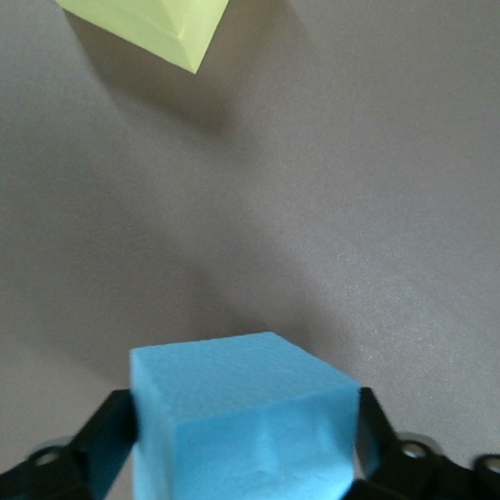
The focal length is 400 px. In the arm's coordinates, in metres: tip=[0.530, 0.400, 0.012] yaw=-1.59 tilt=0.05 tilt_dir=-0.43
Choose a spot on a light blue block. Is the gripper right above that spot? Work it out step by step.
Light blue block: at (247, 419)
Going straight down, the gripper lands at: (242, 398)
Error right in the picture ~ 0.004 m
Error up in the picture ~ 0.019 m, after correcting for the viewing angle (in raw pixels, the point is below the landing spot)
Picture right, in the arm's axes = (cos(yaw), sin(yaw)) = (cos(-1.59), sin(-1.59)) = (-0.019, -1.000)
Picture up, in the arm's axes = (-sin(yaw), cos(yaw)) = (1.000, -0.019)
Move = error right * picture right + error up * picture up = 0.004 * (-0.019, -1.000) + 0.019 * (1.000, -0.019) = (0.019, -0.004) m
Goal = tip + move = (0.530, 0.400) + (0.019, -0.004) = (0.549, 0.396) m
Length of the move = sqrt(0.019**2 + (-0.004)**2) = 0.019 m
Lined up (within 0.02 m)? 0.019 < 0.02, so yes
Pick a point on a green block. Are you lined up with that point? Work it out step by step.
Green block: at (175, 30)
Going straight down, the gripper lands at: (242, 398)
Error right in the picture ~ -0.019 m
Error up in the picture ~ 0.134 m
Picture right, in the arm's axes = (cos(yaw), sin(yaw)) = (cos(-1.59), sin(-1.59)) = (-0.019, -1.000)
Picture up, in the arm's axes = (-sin(yaw), cos(yaw)) = (1.000, -0.019)
Move = error right * picture right + error up * picture up = -0.019 * (-0.019, -1.000) + 0.134 * (1.000, -0.019) = (0.134, 0.016) m
Goal = tip + move = (0.530, 0.400) + (0.134, 0.016) = (0.664, 0.416) m
Length of the move = sqrt(0.134**2 + 0.016**2) = 0.135 m
Lined up (within 0.02 m)? 0.135 >= 0.02, so no
